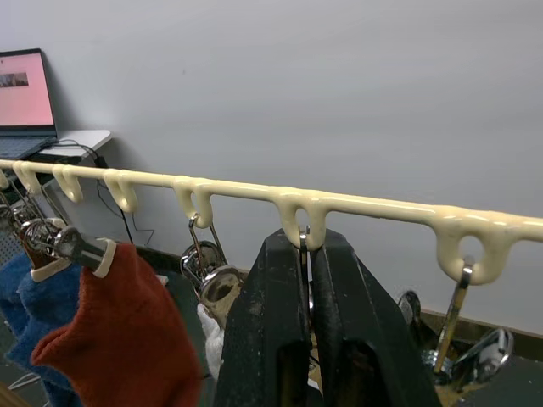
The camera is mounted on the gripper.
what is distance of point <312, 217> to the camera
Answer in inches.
3.4

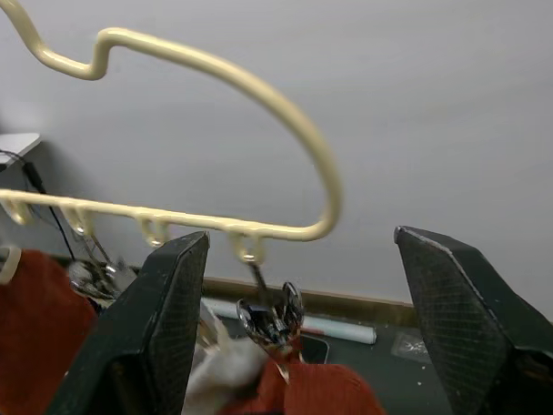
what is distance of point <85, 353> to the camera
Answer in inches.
2.4

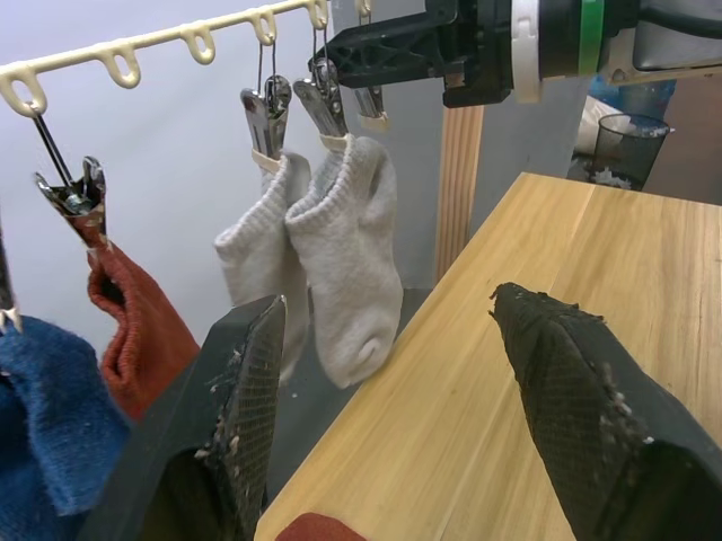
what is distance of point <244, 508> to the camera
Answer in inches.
2.6

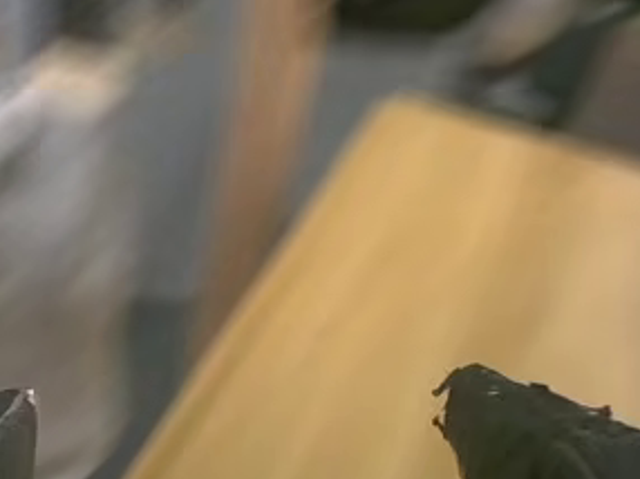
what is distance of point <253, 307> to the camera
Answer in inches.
17.1

